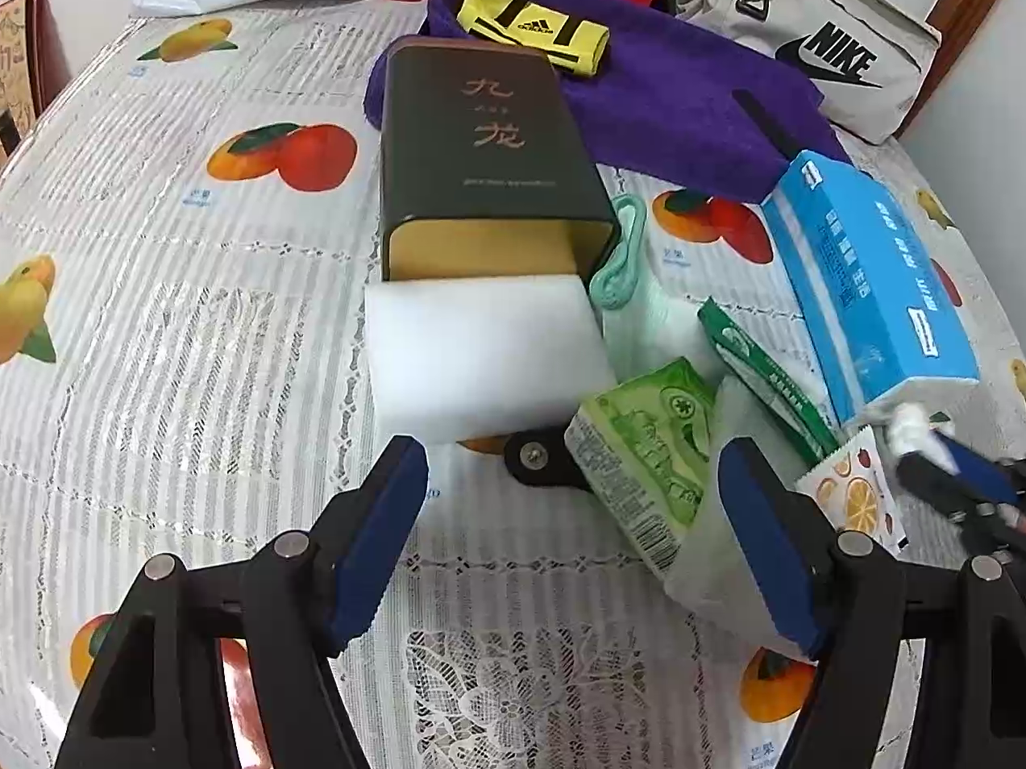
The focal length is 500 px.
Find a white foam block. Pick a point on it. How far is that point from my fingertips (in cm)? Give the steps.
Where the fingertips would meet: pixel (571, 444), depth ~ 13.1 cm
White foam block: pixel (498, 354), depth ~ 15.7 cm
Ahead = object depth - fingertip depth = 15.7 - 13.1 = 2.6 cm
Right of the fingertips ~ -2.3 cm
Down from the fingertips ~ -2.3 cm
Total distance = sqrt(ahead**2 + right**2 + down**2) = sqrt(2.6**2 + (-2.3)**2 + (-2.3)**2) = 4.2 cm
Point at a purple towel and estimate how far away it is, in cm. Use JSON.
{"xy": [699, 85], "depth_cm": 38.7}
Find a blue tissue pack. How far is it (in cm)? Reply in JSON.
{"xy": [883, 321], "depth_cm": 20.2}
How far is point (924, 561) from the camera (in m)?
0.193
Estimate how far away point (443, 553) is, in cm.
14.3
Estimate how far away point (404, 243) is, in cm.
14.6
